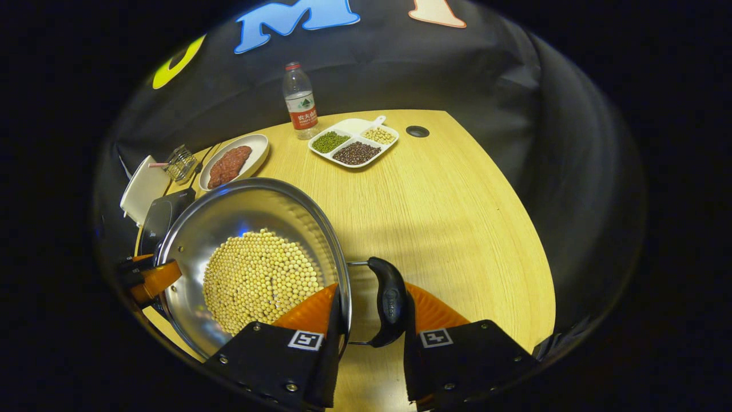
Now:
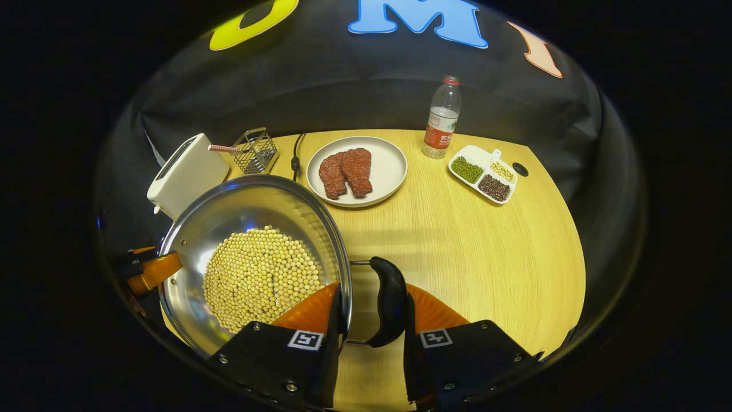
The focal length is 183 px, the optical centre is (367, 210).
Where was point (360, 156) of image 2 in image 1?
[239, 152]
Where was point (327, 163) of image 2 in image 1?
[217, 163]
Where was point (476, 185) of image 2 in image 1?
[330, 154]
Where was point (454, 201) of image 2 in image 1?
[303, 174]
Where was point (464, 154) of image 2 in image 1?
[336, 128]
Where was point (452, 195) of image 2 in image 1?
[304, 170]
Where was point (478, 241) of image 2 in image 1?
hidden
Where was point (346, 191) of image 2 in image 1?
hidden
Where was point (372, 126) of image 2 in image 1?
[268, 125]
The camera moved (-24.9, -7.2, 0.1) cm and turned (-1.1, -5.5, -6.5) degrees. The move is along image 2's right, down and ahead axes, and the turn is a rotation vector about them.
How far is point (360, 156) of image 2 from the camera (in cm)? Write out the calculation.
Same point in image 1: (239, 152)
Lens distortion: too large to triangulate
Estimated depth: about 38.0 cm
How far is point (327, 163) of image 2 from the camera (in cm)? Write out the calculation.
Same point in image 1: (217, 163)
Lens distortion: too large to triangulate
Estimated depth: about 37.8 cm
